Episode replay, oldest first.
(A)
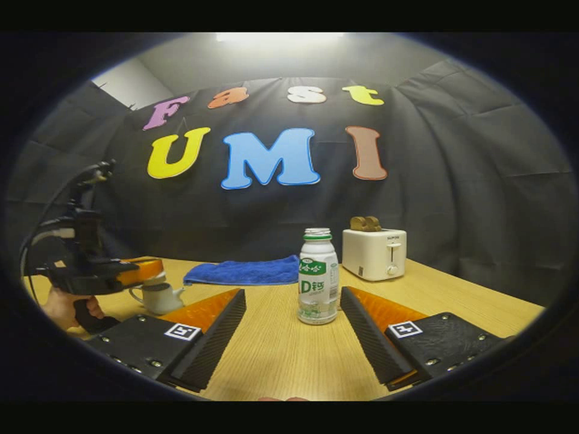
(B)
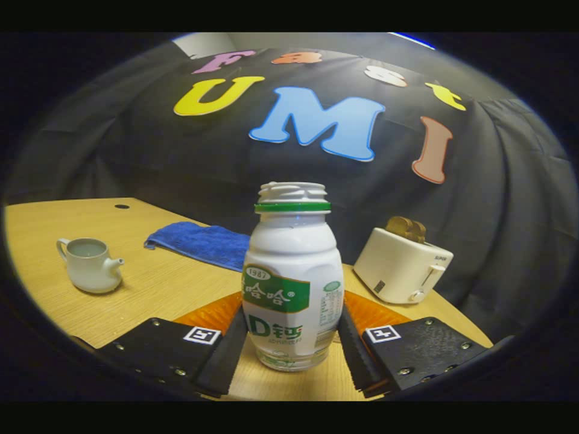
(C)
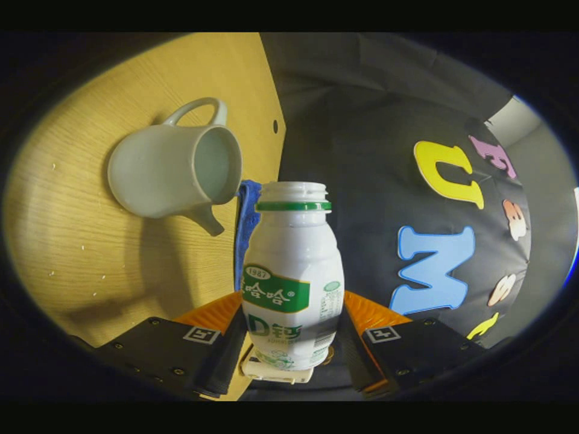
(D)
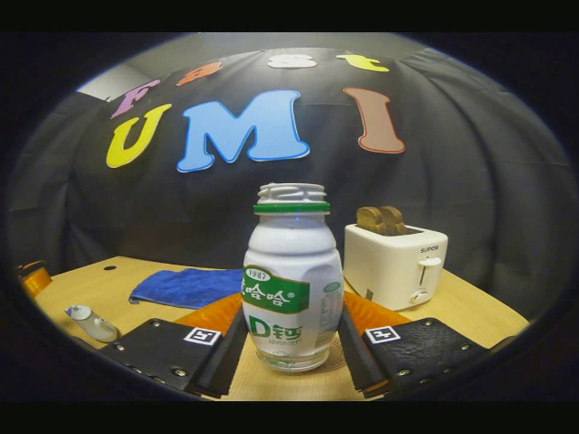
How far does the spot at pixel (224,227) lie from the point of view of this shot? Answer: 45.5 cm
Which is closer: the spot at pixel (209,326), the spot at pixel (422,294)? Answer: the spot at pixel (209,326)
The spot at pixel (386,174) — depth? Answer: 43.2 cm
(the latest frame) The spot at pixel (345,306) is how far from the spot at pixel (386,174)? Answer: 44.7 cm
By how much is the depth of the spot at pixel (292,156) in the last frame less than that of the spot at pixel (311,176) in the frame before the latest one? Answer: 9.9 cm
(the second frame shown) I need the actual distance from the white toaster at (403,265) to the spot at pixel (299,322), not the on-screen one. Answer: 27.8 cm
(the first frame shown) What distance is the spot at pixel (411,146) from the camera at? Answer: 66.2 cm
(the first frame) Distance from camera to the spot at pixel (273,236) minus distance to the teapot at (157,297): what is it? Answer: 44.2 cm
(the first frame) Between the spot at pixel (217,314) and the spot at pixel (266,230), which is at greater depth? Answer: the spot at pixel (266,230)
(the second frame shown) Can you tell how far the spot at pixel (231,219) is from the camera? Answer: 51.7 cm
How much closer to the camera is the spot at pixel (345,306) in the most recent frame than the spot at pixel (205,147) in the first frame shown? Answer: 55.9 cm
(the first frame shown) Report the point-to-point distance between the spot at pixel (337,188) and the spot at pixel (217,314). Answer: 64.1 cm
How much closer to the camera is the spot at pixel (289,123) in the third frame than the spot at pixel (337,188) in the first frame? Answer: 8.8 cm
